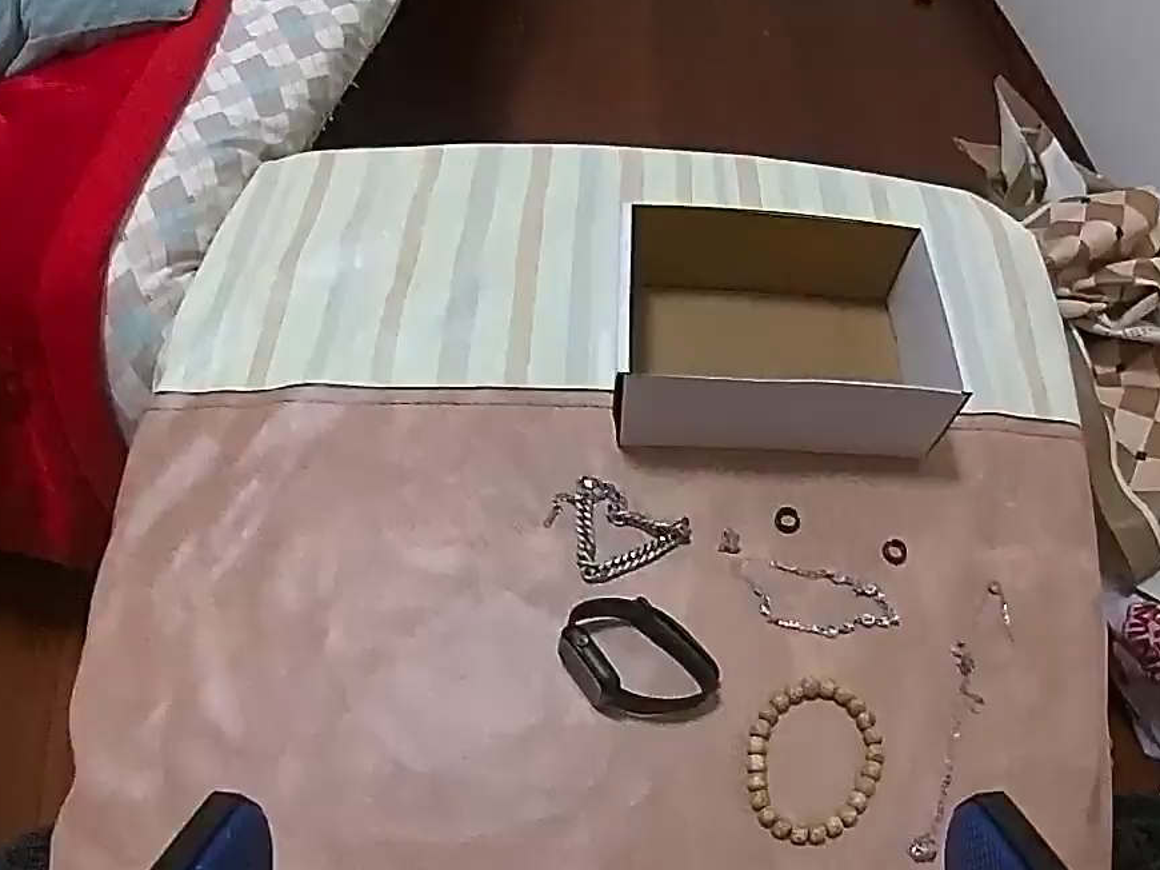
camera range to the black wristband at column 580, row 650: 39.0 cm
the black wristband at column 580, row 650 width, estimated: 7.5 cm
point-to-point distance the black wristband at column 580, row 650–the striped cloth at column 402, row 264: 27.5 cm
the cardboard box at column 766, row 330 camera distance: 46.8 cm
